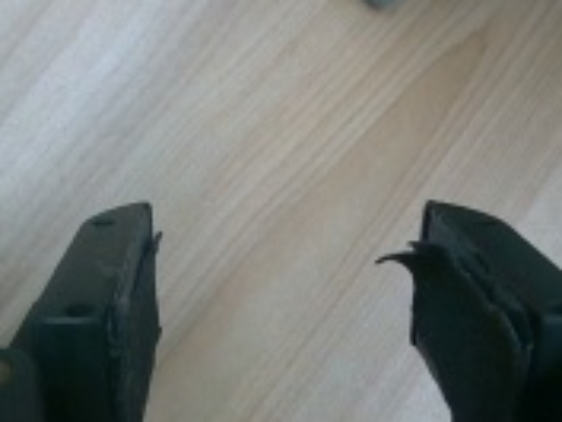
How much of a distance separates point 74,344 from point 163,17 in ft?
0.439

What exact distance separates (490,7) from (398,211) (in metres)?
0.070

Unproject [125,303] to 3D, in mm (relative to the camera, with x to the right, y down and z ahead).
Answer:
(-20, 12, 86)

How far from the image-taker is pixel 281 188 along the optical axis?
0.183 meters

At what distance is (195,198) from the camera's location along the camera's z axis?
179mm

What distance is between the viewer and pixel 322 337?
6.81 inches

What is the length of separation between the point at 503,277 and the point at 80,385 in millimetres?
53

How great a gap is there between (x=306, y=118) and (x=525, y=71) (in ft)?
0.217

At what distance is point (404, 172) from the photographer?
0.190 m

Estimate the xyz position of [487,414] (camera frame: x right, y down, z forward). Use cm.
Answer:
(2.5, 2.5, 8.5)

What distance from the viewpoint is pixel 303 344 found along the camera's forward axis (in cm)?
17.2

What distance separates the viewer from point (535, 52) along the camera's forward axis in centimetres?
20.7

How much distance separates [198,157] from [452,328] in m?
0.102

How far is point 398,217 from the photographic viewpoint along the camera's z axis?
0.610ft

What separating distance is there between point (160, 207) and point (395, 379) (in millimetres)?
74

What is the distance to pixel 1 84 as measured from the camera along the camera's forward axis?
181 mm

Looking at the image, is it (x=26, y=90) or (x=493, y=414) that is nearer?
(x=493, y=414)

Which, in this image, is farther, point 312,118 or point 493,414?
point 312,118

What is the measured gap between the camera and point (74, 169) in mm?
177

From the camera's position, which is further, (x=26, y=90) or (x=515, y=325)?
(x=26, y=90)

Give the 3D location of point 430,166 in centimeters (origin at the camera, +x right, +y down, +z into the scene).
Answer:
(4.0, -1.2, 19.2)
